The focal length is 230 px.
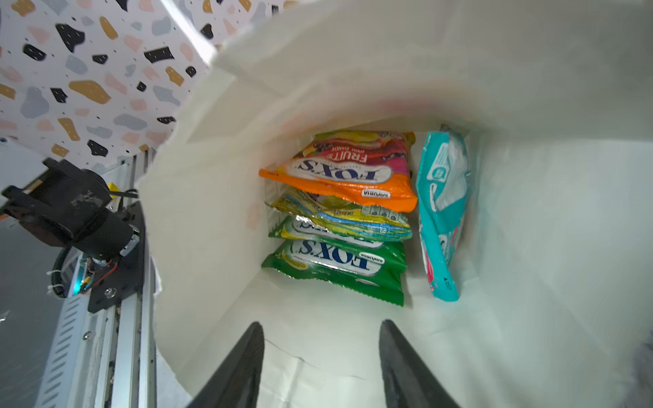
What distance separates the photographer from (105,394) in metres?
0.26

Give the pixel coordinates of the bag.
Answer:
(353,70)

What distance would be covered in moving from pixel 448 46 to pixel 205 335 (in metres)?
0.21

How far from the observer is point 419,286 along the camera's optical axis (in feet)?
0.73

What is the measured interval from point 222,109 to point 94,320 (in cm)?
39.7

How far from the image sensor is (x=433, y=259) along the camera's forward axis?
0.20 m

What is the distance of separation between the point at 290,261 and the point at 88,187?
0.30 metres

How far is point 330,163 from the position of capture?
23.0cm

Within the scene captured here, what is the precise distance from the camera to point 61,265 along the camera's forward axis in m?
0.38

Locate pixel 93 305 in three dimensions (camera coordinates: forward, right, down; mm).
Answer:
(322, -321, 137)

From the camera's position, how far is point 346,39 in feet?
0.26

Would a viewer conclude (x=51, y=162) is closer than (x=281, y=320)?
No

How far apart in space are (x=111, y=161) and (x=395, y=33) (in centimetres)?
74.7

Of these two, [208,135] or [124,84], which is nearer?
[208,135]

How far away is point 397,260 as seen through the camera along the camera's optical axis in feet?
0.71

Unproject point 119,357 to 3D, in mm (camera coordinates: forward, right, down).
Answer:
(279, -248, 178)

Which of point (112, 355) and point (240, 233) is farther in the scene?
point (112, 355)

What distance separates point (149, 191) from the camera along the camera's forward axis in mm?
101

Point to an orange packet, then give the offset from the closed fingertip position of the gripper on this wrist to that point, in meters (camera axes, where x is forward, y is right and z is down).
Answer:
[339, 177], offset (0.119, 0.018, -0.072)
